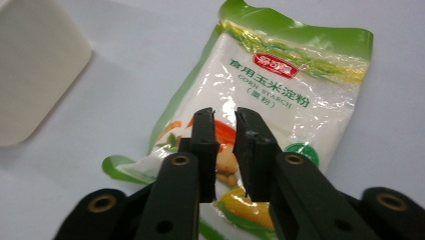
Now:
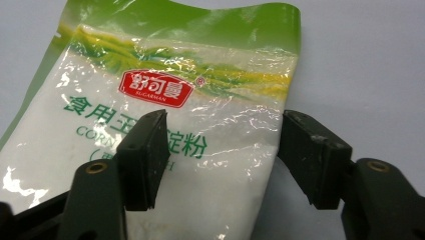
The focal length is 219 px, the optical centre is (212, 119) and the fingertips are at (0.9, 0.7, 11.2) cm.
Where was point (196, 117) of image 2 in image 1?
[302, 86]
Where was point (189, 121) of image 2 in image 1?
[298, 87]
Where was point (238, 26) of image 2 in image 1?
[331, 38]
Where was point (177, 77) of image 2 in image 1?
[289, 62]
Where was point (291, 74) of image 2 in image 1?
[364, 73]
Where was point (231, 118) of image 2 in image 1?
[324, 91]
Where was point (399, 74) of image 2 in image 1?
out of view
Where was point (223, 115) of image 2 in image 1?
[319, 89]
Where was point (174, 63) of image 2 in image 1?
[287, 53]
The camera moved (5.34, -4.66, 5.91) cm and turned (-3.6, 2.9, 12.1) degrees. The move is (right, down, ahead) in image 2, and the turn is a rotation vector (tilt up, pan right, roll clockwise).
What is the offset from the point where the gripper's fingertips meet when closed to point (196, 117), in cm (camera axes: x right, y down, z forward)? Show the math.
In image 1: (302, 86)
Lens distortion: small
With the camera's turn undone = (302, 86) rotated by (3.6, -2.9, -12.1) degrees = (280, 56)
Parallax in x = 280 - 196 = 84 px
Pixels from centre = 280 - 212 = 68 px
Depth = (focal length × move right - pixels from centre × move ahead) / parallax = (219 × 5.34 - 68 × 5.91) / 84 = (1169.46 - 401.88) / 84 = 767.58 / 84 = 9.1 cm
Right of the camera = (x - centre x) × depth / focal length = (196 - 212) × 9.1 / 219 = -0.7 cm
Down from the camera = (y - centre y) × depth / focal length = (117 - 119) × 9.1 / 219 = -0.1 cm
Offset = (right, down, depth) - fingertips = (-0.7, -0.1, 9.1) - (0.9, 0.7, 11.2) = (-1.6, -0.8, -2.1) cm
Between the fingers? maybe
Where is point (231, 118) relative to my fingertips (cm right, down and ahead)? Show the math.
In image 1: (324, 91)
Lens distortion: small
With the camera's turn undone = (324, 91) rotated by (3.6, -2.9, -12.1) degrees = (302, 56)
Parallax in x = 302 - 231 = 71 px
Pixels from centre = 302 - 212 = 90 px
Depth = (focal length × move right - pixels from centre × move ahead) / parallax = (219 × 5.34 - 90 × 5.91) / 71 = (1169.46 - 531.9) / 71 = 637.56 / 71 = 9.0 cm
Right of the camera = (x - centre x) × depth / focal length = (231 - 212) × 9.0 / 219 = 0.8 cm
Down from the camera = (y - centre y) × depth / focal length = (118 - 119) × 9.0 / 219 = 0.0 cm
Offset = (right, down, depth) - fingertips = (0.8, 0.0, 9.0) - (0.9, 0.7, 11.2) = (-0.1, -0.7, -2.2) cm
Between the fingers? maybe
